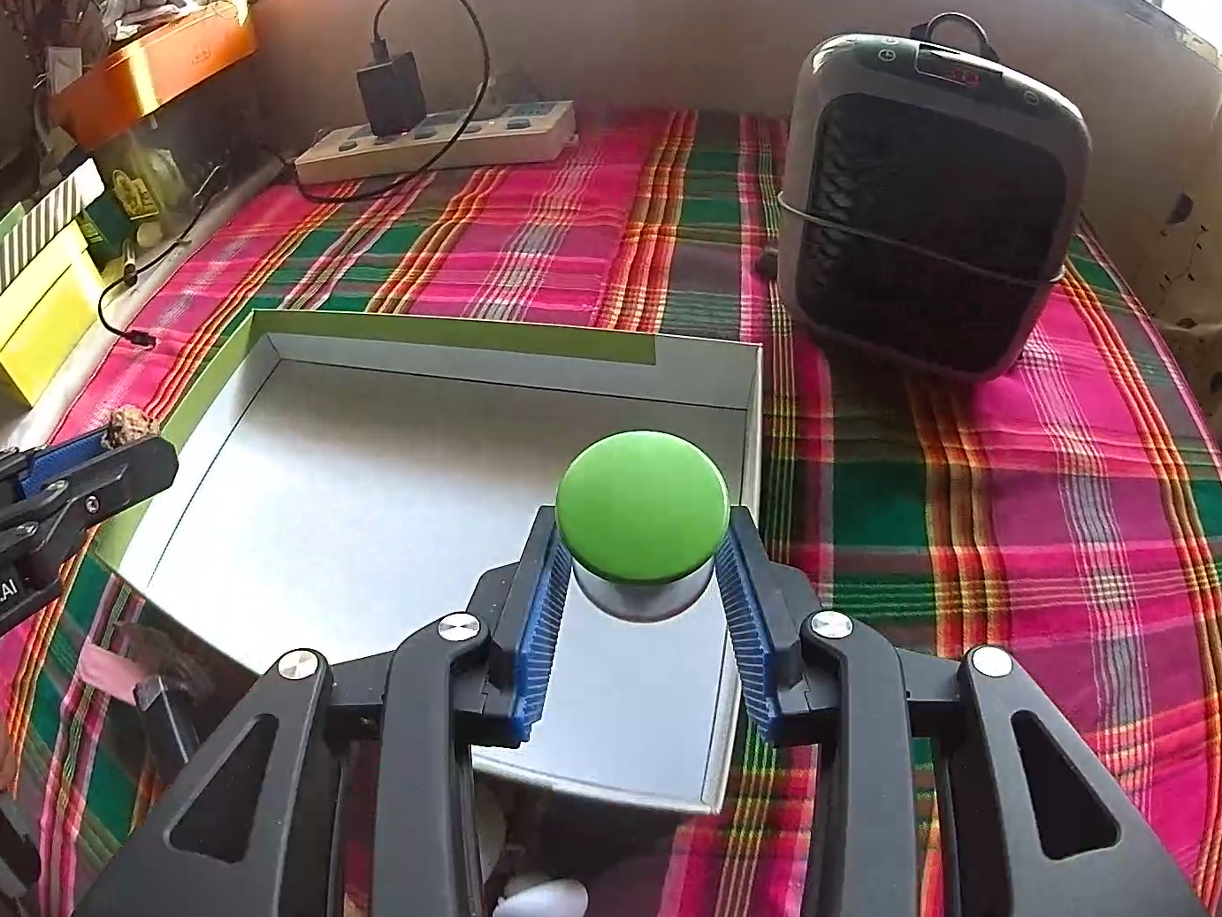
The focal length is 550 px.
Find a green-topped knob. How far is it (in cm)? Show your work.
Position in the image: (643, 501)
Opposite edges: (570, 551), (727, 493)
Size in pixels = √((727 − 570)² + (551 − 493)²) = 167 px
Actual size ≈ 3.2 cm
Depth = focal length × actual size ÷ size in pixels = 550 × 3.2 ÷ 167 = 10.5 cm
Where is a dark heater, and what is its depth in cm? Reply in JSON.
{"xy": [933, 178], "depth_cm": 15.8}
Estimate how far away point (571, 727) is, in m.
0.136
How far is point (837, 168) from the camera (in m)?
0.175
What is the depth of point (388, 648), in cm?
15.1
